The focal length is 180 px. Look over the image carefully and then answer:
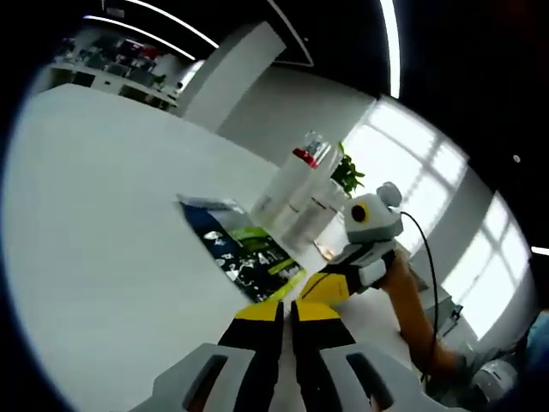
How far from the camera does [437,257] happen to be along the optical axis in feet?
5.584

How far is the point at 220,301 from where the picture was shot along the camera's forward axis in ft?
0.389

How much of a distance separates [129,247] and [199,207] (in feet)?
0.373

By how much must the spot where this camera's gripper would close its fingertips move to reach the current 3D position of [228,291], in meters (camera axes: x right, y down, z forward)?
(-0.042, 0.010, 0.009)

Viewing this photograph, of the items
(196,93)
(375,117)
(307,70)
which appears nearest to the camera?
(196,93)

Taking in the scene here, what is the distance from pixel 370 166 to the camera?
2.176m

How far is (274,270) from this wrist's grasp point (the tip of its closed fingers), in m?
0.073

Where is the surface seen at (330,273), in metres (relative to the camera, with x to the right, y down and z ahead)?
(0.050, 0.060, 0.182)

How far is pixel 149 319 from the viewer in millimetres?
69

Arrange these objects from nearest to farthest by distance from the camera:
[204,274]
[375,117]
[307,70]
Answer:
[204,274]
[375,117]
[307,70]

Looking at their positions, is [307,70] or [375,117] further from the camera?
[307,70]

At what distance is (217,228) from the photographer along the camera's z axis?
193 mm

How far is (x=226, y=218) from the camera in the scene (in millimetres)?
224

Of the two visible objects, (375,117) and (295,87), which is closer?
(375,117)

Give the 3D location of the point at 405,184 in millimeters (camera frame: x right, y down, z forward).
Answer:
(1591, -426, 1964)

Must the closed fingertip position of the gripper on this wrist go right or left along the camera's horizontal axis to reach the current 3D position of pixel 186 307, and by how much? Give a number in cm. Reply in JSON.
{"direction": "left", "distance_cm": 6.0}

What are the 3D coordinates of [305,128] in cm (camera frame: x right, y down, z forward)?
(34.5, -136.2, 255.9)

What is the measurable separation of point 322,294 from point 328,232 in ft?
1.337

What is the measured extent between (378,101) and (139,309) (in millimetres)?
3121

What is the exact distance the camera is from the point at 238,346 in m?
0.056

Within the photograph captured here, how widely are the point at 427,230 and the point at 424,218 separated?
0.165 m

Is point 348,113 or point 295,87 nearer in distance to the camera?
point 348,113

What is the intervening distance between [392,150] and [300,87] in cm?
192.0

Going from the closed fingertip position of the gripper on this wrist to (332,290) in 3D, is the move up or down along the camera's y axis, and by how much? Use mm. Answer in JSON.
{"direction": "down", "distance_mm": 21}

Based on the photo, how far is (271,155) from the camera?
2781mm

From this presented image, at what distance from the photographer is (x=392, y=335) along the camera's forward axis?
22.2 cm

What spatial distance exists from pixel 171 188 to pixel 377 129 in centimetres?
270.9
